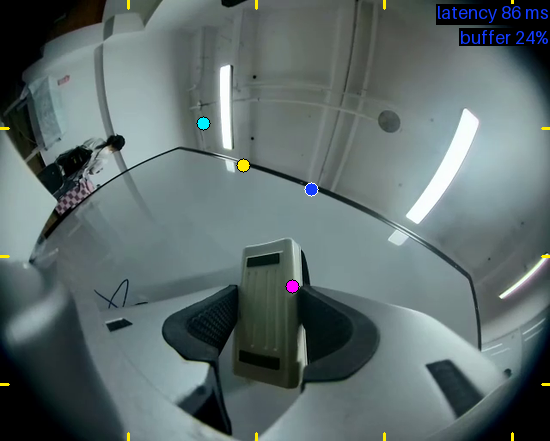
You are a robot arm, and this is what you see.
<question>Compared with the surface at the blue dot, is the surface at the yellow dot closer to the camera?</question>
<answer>no</answer>
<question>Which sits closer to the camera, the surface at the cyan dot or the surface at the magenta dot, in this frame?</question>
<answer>The surface at the magenta dot is the nearer one.</answer>
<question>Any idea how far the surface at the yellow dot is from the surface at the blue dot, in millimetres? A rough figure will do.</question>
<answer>Approximately 209 mm.</answer>
